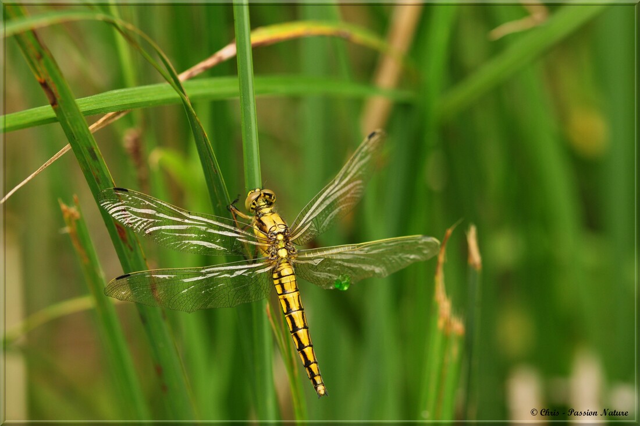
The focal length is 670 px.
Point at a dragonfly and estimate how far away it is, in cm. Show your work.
Location: (264, 250)
Edges: (106, 286), (436, 240)
Apparent span = sqrt((436 - 106)^2 + (286 - 240)^2) = 333 px
Physical span: about 7.8 cm
Depth = focal length * physical span / apparent span = 670 * 7.8 / 333 = 15.7 cm
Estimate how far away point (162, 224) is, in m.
0.146
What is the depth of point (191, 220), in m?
0.148
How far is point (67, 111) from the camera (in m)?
0.117
